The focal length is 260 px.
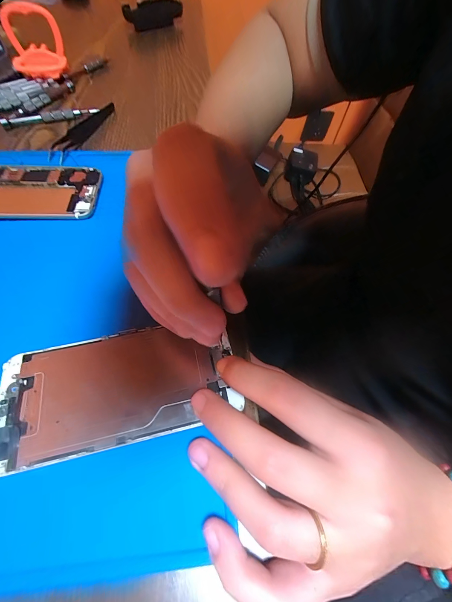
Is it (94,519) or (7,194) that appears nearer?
(94,519)

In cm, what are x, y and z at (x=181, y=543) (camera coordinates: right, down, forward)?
(-2.1, 11.2, 12.3)

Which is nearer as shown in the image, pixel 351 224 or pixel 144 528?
pixel 144 528

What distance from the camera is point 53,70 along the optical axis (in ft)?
1.087

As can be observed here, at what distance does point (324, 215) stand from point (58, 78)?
0.469 meters

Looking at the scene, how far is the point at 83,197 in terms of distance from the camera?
0.231 metres

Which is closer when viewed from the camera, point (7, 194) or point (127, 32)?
point (7, 194)

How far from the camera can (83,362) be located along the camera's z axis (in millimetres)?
158

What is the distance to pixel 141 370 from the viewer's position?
0.159 meters

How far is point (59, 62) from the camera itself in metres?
0.335

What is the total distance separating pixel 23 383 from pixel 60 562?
0.286 ft

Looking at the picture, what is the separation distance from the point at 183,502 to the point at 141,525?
0.068 feet

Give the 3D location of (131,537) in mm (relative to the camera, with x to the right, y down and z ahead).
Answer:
(-44, 110, 123)

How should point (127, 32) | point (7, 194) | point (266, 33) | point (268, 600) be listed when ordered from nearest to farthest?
point (268, 600)
point (7, 194)
point (266, 33)
point (127, 32)

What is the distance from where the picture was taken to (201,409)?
0.455 ft

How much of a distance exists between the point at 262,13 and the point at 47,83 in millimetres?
270

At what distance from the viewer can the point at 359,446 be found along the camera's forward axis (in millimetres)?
121

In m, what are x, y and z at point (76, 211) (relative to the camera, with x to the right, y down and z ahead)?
(-0.126, -0.076, 0.219)

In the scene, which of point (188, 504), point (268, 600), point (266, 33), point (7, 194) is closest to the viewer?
point (268, 600)

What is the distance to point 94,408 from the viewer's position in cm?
14.7

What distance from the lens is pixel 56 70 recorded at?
0.334 metres

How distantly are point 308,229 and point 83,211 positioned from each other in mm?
420
